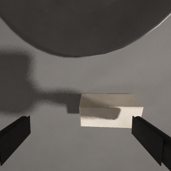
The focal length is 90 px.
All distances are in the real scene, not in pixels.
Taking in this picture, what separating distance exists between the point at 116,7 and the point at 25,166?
379 mm

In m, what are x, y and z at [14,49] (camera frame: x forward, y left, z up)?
(0.133, 0.104, 0.052)

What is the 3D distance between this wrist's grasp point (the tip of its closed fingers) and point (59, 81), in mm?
79

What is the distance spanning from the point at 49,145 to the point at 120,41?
239 millimetres

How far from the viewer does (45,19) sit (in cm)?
10.7

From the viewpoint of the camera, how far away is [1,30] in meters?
0.125

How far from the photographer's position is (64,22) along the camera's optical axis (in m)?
0.110

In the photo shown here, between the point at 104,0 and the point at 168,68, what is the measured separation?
11.9 centimetres

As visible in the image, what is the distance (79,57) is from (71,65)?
0.054 ft

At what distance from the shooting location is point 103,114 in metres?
0.122

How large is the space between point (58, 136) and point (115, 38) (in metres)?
0.202

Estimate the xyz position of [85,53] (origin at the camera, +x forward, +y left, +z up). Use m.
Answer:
(0.110, 0.000, 0.037)

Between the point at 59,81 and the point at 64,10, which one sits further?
the point at 59,81

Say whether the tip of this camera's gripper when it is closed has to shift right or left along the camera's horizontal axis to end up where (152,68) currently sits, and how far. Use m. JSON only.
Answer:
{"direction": "right", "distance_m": 0.096}

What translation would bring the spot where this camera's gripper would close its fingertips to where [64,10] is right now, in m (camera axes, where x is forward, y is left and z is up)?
(0.013, 0.020, 0.126)

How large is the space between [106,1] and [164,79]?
0.127m

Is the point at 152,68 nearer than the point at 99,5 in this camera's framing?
No

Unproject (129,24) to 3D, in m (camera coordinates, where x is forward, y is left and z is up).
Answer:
(0.103, -0.046, 0.065)

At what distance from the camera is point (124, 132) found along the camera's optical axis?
181 mm

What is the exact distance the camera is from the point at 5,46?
132 millimetres

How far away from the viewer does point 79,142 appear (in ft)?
0.646

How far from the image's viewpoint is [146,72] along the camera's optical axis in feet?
0.450

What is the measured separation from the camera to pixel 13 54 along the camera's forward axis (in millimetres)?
136
